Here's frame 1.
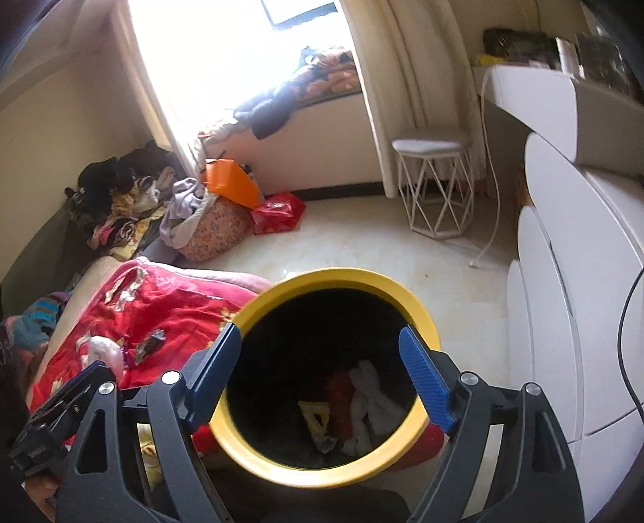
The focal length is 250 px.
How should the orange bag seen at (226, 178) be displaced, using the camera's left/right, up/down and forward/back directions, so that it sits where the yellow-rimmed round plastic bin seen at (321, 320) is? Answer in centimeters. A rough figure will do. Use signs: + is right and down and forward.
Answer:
+60, +63, -107
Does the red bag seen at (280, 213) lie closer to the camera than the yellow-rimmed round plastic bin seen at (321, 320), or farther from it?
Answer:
farther
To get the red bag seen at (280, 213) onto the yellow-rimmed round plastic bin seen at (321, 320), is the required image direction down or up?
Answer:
down
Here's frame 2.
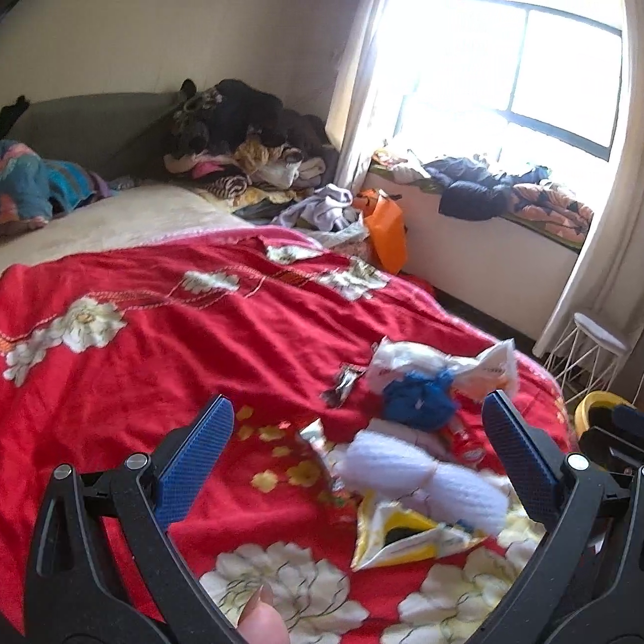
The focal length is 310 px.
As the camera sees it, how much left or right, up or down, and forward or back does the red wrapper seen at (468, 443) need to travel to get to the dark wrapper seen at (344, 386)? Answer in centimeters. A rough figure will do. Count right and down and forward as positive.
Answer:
-12, -5, +5
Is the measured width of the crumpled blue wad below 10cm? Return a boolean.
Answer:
True
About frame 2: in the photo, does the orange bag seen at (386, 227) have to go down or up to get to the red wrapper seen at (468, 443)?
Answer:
down
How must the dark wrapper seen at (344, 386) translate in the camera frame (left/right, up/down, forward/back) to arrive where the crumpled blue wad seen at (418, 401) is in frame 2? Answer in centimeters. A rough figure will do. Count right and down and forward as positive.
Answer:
+7, +1, -1
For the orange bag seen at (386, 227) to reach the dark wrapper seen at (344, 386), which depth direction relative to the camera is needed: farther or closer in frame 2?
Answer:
closer
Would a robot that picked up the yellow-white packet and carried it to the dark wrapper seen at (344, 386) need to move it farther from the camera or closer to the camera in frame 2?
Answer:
farther
